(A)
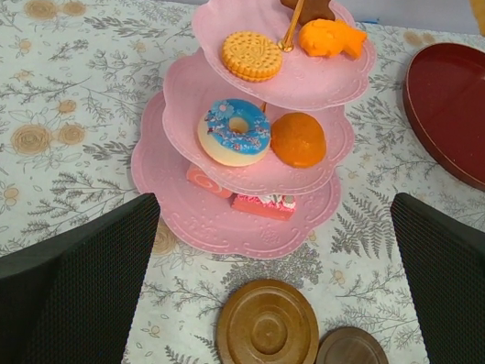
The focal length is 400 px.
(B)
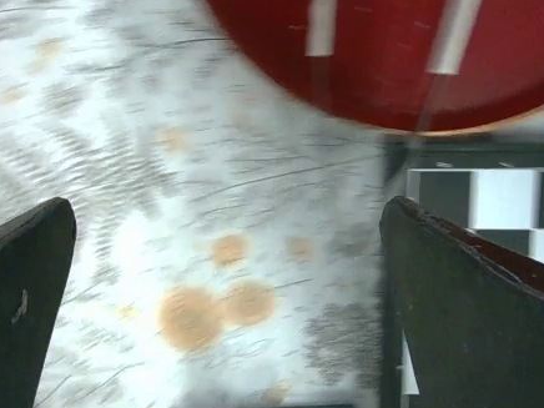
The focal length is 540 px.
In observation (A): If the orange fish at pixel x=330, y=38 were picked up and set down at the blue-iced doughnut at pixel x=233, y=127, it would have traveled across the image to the left.
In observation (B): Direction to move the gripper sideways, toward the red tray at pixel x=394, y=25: right.
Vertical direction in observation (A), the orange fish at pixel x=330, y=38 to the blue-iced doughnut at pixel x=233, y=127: down.
